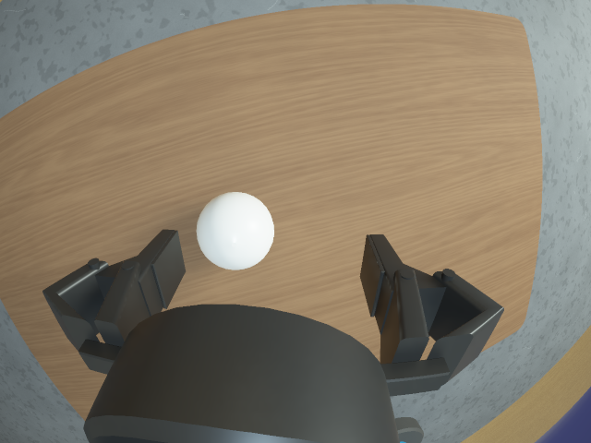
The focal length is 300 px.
Operator: Tell me if the ball at (235, 231) is farther away than the surface at (343, 279). Yes or no?
Robot: No
Operator: I want to know how far the surface at (85, 146) is from the camera. Measure in millimetres.
Robot: 152 millimeters
Operator: I need to know which of the surface at (442, 421) and the surface at (209, 177) is farther from the camera.
Robot: The surface at (442, 421)
Operator: Measure the surface at (399, 155) to the ball at (235, 231), straight line. Measure in millimetres.
Robot: 119 millimeters
Operator: How far from the camera would you say the surface at (23, 99) is? Measure in millimetres.
Robot: 133 millimeters
Operator: How far does the surface at (85, 146) sit from the surface at (209, 177)? Measure in millimetres.
Robot: 86 millimeters
Operator: What is the depth value of the surface at (399, 155)? Measure in millimetres.
Robot: 188 millimeters
